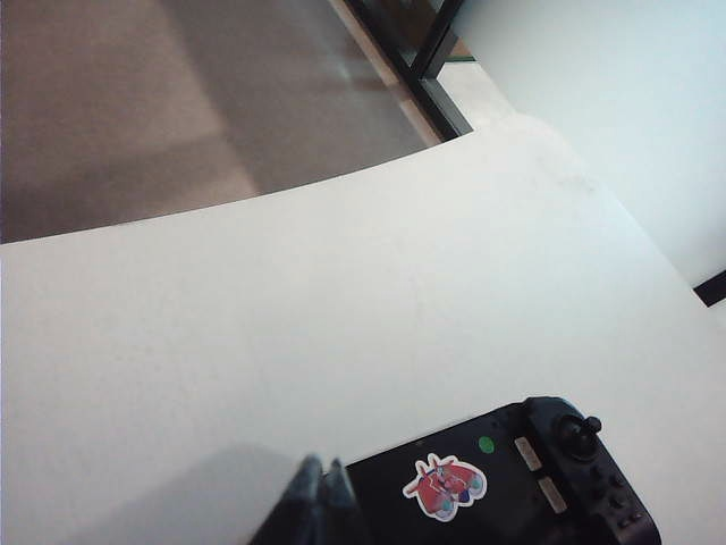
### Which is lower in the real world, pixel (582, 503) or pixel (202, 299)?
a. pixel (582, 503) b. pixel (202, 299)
b

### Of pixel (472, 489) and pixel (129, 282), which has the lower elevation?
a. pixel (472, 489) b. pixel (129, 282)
b

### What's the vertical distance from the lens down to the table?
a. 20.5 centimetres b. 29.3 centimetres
b

